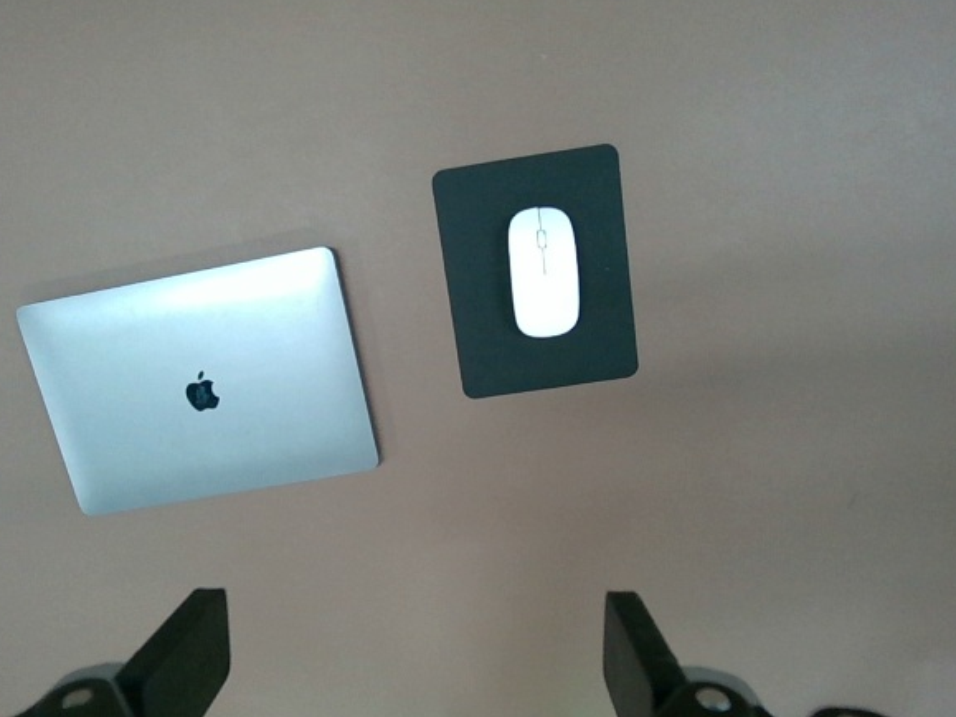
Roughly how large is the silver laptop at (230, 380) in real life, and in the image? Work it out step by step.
Physical size ~ 30.4 cm
Edges: (50, 416), (355, 356)
Size in pixels = sqrt((355 - 50)**2 + (416 - 356)**2) = 311 px
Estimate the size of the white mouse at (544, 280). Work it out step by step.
Physical size ~ 11.2 cm
Edges: (539, 206), (548, 335)
Size in pixels = sqrt((548 - 539)**2 + (335 - 206)**2) = 129 px
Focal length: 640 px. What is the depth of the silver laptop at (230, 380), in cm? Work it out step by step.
Distance from the camera = focal length * physical size / size in pixels = 640 * 30.4 / 311 = 62.6 cm
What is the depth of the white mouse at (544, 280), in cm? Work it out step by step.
Distance from the camera = focal length * physical size / size in pixels = 640 * 11.2 / 129 = 55.6 cm
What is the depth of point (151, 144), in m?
0.562
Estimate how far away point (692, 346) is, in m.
0.591
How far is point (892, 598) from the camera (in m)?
0.640
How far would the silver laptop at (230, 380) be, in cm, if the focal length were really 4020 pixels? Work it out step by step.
Distance from the camera = focal length * physical size / size in pixels = 4020 * 30.4 / 311 = 393.0 cm
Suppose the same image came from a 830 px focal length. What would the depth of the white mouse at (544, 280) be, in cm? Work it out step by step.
Distance from the camera = focal length * physical size / size in pixels = 830 * 11.2 / 129 = 72.1 cm
